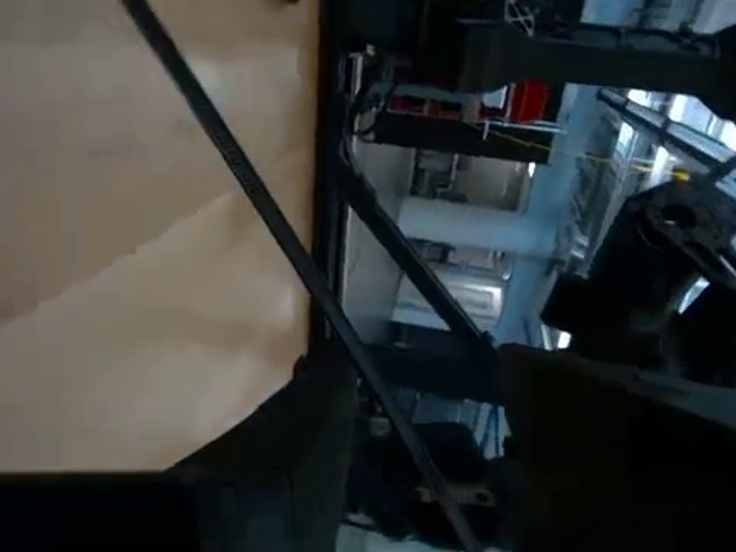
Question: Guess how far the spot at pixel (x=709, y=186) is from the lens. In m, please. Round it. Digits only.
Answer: 0.31

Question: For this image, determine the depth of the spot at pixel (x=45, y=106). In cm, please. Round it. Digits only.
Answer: 17

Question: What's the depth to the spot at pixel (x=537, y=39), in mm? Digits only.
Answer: 399

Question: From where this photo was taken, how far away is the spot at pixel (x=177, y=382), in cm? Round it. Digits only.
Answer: 29

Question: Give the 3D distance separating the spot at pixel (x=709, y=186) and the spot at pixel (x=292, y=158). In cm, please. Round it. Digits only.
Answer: 31

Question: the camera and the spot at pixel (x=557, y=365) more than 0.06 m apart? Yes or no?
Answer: yes

